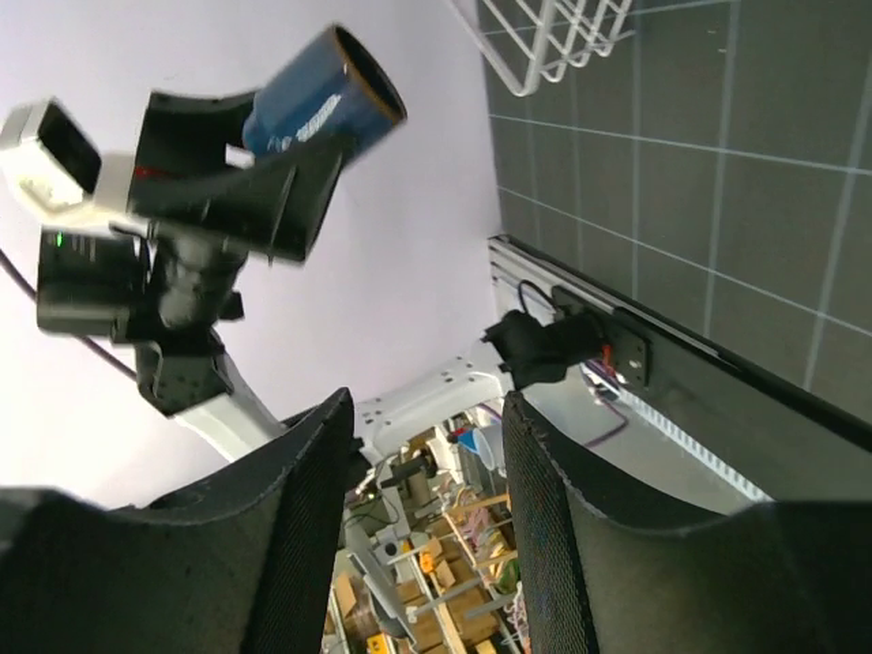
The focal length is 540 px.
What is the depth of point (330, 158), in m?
0.288
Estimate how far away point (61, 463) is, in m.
0.816
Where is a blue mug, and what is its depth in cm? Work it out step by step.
Pixel: (334, 89)
Opposite edges: (276, 152), (377, 64)
Apparent size = √((377 - 276)² + (152 - 64)²) = 134 px
Real size ≈ 7.3 cm
Distance = focal length · real size / apparent size = 540 · 7.3 / 134 = 29.4 cm
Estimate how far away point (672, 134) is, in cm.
47.6
